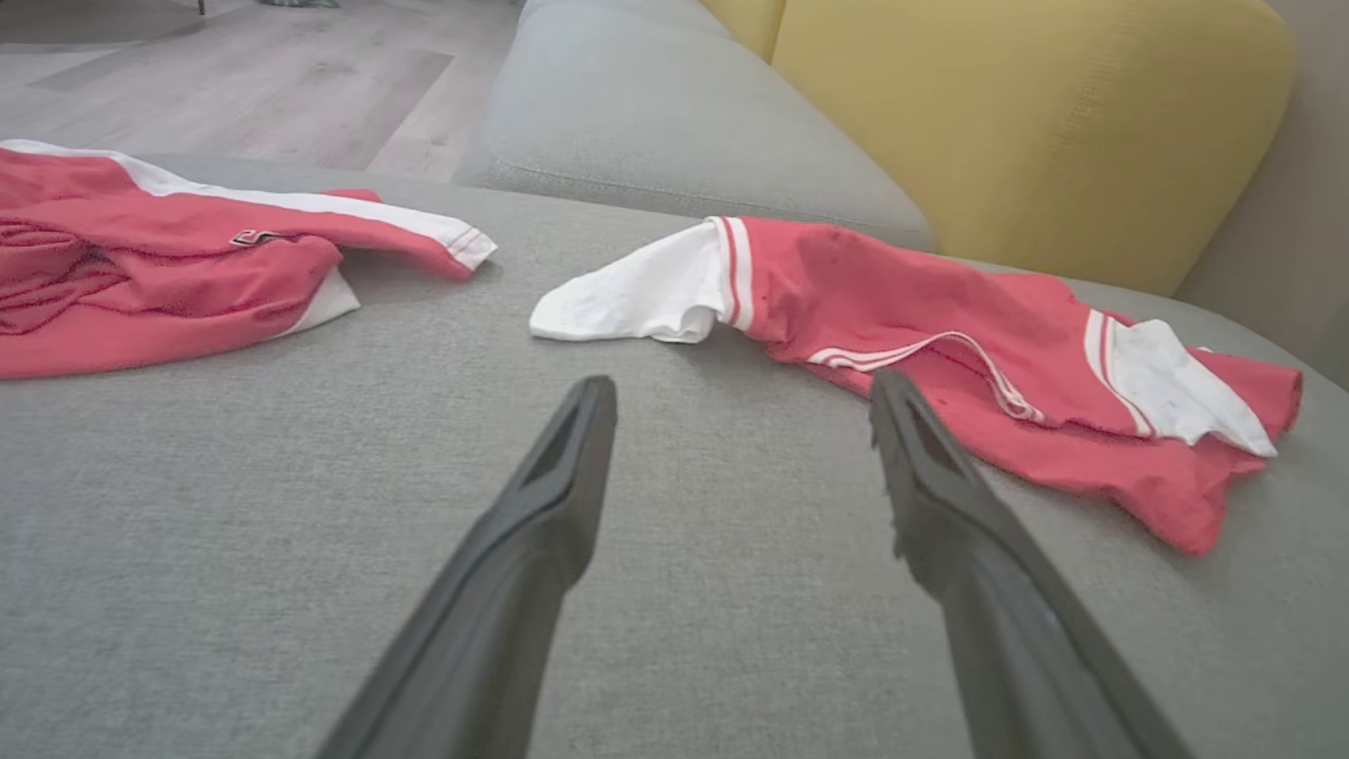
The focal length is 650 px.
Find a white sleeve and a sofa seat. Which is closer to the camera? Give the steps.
White sleeve: pixel (653, 297), depth ≈ 34.4 cm
Sofa seat: pixel (648, 118), depth ≈ 77.5 cm
Compare the depths: 34.4 < 77.5
Closer: white sleeve
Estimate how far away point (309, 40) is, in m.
1.932
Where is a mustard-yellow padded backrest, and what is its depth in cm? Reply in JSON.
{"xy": [1053, 78], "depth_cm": 70.3}
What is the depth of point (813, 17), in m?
1.385
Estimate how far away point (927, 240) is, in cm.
79.9
